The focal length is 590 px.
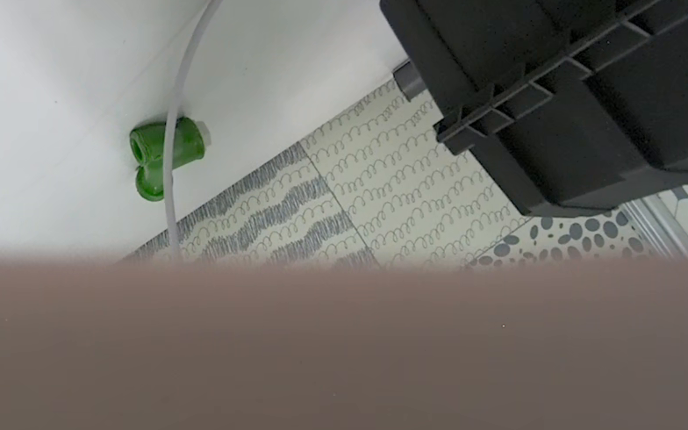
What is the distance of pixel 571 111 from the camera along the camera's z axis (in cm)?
32.2

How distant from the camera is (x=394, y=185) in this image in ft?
2.801

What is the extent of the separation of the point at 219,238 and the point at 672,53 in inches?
24.02

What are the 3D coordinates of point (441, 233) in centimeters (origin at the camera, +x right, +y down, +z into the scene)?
(12.0, 2.1, 86.1)

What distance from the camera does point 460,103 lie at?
1.226 ft

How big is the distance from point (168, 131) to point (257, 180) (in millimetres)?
501

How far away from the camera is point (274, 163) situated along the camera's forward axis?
82.2 centimetres

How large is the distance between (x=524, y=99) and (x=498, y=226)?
1.836 ft

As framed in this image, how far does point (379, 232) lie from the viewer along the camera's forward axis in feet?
2.767

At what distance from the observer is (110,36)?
20.3 centimetres

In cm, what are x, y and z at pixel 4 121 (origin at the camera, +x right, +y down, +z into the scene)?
(-13.1, -3.4, 20.4)

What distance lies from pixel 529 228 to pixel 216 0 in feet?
2.370

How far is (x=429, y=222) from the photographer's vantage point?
2.817ft

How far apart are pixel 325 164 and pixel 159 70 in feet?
1.913

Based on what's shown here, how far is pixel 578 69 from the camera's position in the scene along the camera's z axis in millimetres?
303

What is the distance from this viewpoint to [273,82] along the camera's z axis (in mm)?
394

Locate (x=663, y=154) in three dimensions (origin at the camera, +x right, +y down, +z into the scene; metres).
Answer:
(0.137, -0.028, 0.308)
